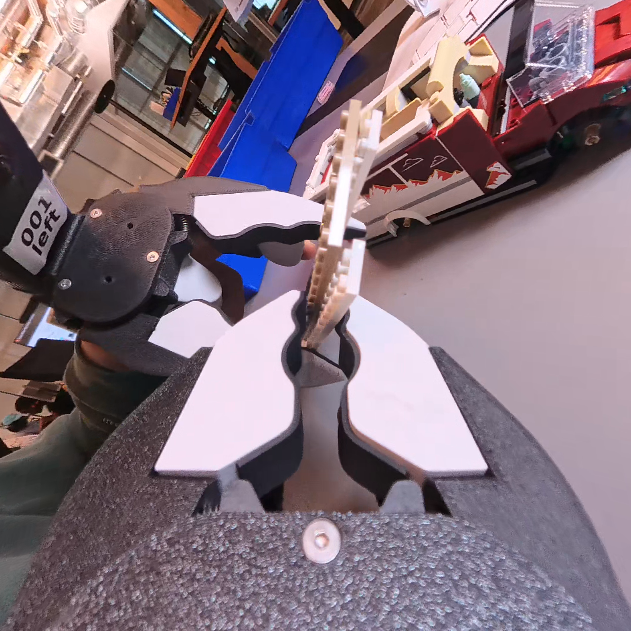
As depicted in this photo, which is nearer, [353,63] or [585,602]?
[585,602]

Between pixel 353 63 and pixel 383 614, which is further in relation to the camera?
pixel 353 63

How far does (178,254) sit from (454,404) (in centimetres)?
15.1

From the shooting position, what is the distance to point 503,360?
14.5 centimetres

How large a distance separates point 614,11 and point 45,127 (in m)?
6.671

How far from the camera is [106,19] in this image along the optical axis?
4.298 meters

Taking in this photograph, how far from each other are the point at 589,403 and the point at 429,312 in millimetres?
88

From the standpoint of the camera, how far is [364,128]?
0.087m

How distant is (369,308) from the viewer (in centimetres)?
11.3

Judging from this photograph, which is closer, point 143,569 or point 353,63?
point 143,569

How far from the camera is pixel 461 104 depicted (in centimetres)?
16.7

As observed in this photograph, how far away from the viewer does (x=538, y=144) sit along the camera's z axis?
15.4cm

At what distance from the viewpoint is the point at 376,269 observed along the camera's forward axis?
9.83 inches

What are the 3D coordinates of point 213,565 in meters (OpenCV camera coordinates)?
(-0.015, 0.036, 0.048)

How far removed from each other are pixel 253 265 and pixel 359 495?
327mm

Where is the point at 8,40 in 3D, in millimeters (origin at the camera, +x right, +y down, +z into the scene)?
(-3494, -3159, 3765)

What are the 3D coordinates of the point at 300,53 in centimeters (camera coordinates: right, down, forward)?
(-2.6, -49.8, 60.9)

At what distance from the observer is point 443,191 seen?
18.9 centimetres

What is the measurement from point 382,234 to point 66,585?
242 mm

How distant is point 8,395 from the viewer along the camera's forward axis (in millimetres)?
5100

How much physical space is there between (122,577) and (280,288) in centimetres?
34.6
